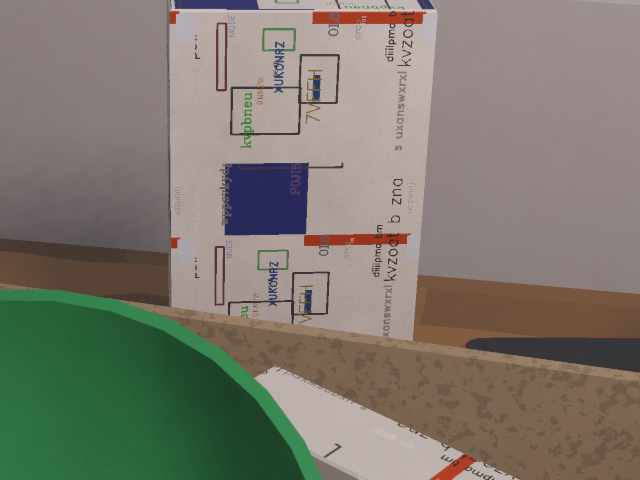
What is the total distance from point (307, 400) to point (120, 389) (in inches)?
4.08

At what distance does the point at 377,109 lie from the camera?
0.47 m

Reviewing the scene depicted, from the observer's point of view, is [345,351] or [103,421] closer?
[103,421]

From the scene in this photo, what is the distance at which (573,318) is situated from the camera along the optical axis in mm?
631

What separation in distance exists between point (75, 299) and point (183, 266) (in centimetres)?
17.1

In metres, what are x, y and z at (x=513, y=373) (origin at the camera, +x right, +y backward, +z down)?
(0.060, -0.449, 0.041)

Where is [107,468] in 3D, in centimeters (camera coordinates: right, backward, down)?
(-4.8, -32.6, 5.1)

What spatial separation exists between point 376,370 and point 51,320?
6.35 inches

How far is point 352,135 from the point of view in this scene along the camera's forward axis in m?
0.47

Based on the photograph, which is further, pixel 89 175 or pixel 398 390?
pixel 89 175

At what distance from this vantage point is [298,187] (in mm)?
478

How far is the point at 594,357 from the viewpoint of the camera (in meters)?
0.58

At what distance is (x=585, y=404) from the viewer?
44.8cm

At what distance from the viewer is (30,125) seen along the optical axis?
776 millimetres

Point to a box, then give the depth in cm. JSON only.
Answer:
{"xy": [299, 159], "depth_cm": 47.3}

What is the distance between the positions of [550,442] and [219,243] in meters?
0.13

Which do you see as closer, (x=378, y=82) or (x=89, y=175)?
(x=378, y=82)

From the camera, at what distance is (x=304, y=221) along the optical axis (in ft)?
1.59
